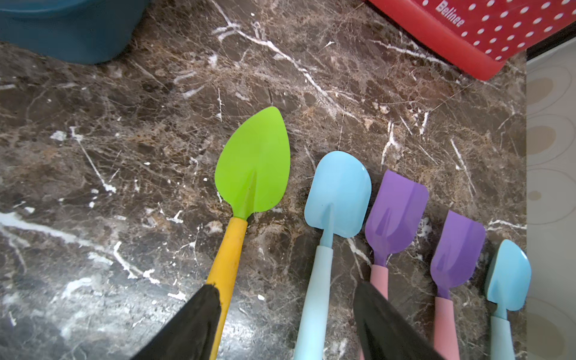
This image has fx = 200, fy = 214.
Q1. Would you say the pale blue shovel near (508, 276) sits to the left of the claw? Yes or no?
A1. no

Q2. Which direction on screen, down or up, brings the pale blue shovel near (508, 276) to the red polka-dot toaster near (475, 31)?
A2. up

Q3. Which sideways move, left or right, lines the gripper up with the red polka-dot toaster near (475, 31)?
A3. right

